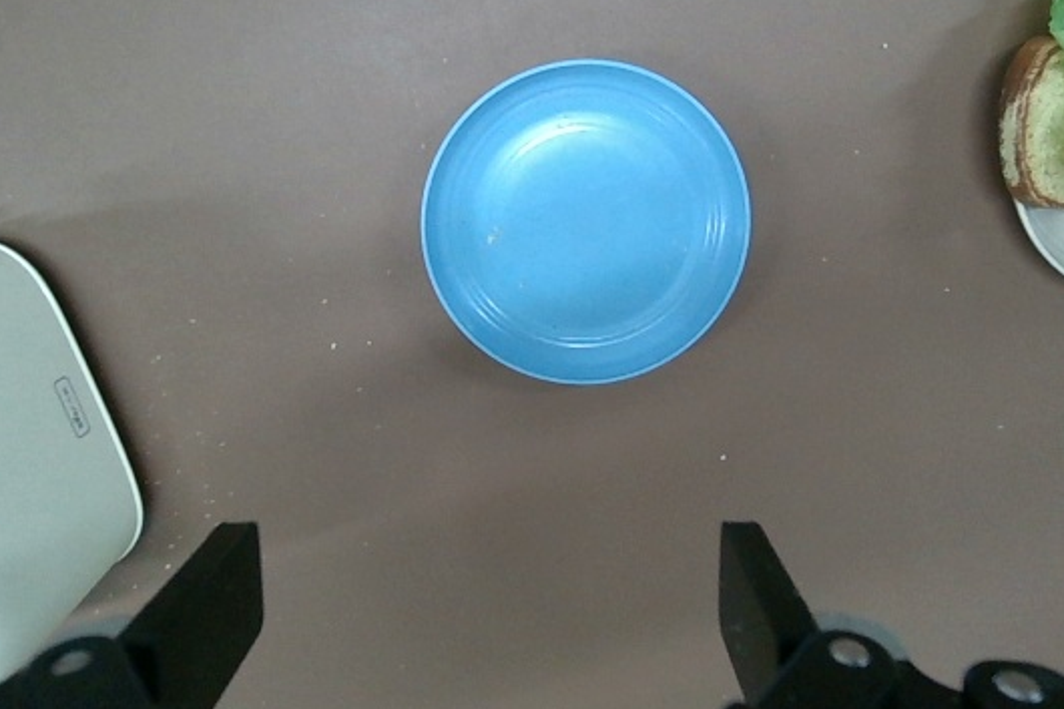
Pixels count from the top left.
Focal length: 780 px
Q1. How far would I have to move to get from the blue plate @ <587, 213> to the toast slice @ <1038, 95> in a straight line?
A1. 10.4in

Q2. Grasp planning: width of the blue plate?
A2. 7.8in

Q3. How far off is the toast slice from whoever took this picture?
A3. 17.1in

